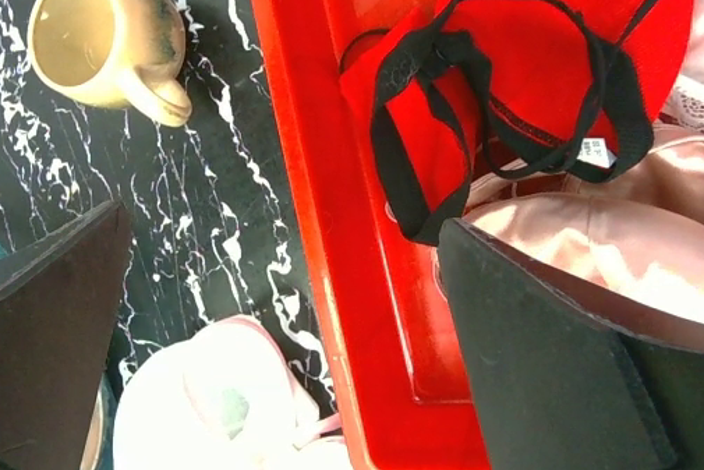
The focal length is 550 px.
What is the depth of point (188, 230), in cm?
43.8
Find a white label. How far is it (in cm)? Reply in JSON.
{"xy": [594, 151], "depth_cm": 25.7}
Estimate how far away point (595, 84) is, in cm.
25.4
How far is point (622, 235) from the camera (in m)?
0.250
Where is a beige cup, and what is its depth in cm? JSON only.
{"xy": [82, 11], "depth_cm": 40.4}
